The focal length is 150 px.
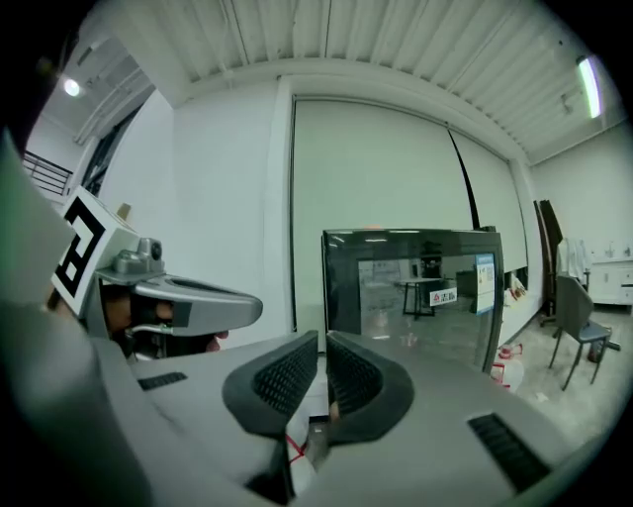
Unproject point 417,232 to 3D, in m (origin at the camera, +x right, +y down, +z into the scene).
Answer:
(0.187, -0.042, 0.253)

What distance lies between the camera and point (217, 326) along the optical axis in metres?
0.096

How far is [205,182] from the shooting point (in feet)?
2.429

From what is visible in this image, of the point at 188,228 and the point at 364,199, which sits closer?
the point at 188,228

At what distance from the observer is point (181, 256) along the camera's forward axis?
0.686 meters

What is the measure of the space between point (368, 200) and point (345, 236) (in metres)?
0.849

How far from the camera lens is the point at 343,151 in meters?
0.983

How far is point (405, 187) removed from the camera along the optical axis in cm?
101.4

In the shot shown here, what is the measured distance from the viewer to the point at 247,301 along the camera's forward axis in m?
0.122

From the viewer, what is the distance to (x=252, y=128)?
2.599 feet

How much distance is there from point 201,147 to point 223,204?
0.577m

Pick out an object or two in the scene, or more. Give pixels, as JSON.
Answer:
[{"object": "fridge", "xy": [416, 296]}]

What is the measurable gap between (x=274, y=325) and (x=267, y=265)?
298 millimetres

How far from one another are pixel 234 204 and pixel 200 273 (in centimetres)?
42.8

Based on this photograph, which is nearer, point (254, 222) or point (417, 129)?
point (254, 222)

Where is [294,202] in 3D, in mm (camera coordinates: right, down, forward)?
(-161, -327, 903)

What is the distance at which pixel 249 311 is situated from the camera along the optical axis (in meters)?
0.121

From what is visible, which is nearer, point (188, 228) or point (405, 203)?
point (188, 228)
